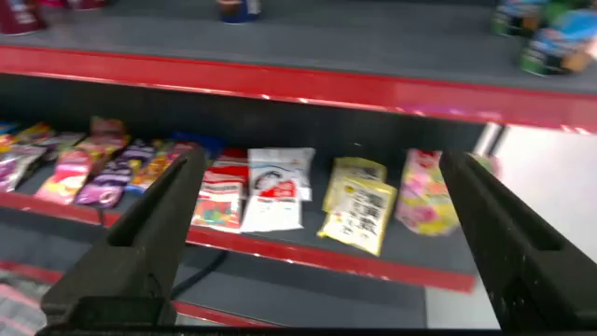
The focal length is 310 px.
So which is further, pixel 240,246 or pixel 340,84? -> pixel 240,246
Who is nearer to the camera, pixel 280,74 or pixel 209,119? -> pixel 280,74
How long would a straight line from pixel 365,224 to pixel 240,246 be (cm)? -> 29.0 cm
